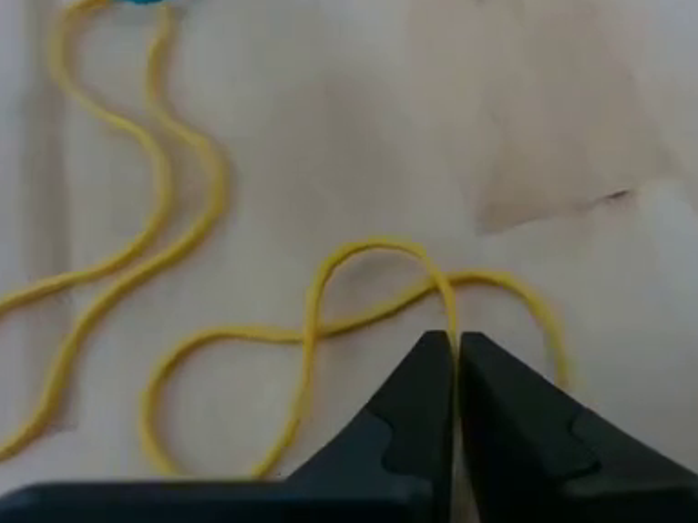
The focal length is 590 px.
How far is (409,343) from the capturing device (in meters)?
0.11

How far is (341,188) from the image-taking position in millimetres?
132

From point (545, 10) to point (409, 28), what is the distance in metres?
0.03

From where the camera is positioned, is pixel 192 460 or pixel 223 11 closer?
pixel 192 460

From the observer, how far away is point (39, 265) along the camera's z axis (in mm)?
139

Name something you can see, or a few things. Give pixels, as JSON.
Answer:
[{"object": "long yellow rubber band", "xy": [161, 195]}]

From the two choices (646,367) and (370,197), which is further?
(370,197)

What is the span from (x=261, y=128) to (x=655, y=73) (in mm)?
92

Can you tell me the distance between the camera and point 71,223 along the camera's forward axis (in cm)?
14.2

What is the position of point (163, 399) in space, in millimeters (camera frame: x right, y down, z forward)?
(-36, 27, 120)

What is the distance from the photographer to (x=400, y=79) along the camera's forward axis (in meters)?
0.14

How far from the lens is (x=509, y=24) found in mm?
142

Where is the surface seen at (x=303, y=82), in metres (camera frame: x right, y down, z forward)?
(-0.011, -0.044, 0.146)

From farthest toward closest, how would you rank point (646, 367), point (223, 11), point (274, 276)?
point (223, 11) > point (274, 276) > point (646, 367)

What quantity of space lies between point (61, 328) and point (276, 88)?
0.240 feet

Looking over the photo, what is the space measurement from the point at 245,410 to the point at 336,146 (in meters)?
0.06

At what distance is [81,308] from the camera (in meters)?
0.13

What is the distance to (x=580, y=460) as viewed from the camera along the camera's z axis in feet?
0.20
